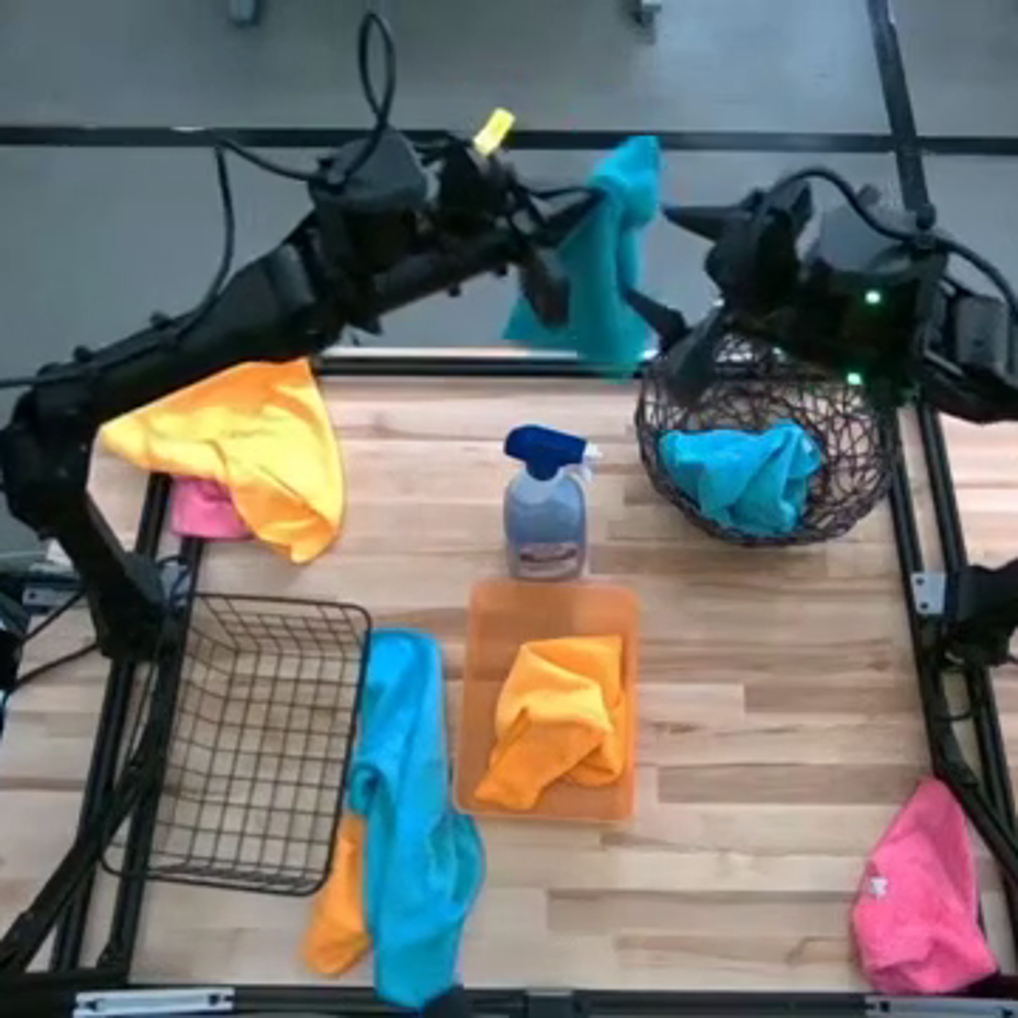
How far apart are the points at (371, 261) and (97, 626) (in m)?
0.562
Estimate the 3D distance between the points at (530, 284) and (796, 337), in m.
0.191
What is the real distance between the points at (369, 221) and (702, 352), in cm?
24.3
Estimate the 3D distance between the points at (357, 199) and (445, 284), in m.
0.113
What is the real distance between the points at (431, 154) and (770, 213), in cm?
24.8
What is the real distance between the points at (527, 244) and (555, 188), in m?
0.066
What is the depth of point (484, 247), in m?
0.664
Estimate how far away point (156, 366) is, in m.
0.642
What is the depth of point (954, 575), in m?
0.934
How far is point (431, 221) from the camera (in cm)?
66.6
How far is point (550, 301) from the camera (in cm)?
64.5
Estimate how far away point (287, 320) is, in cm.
63.4
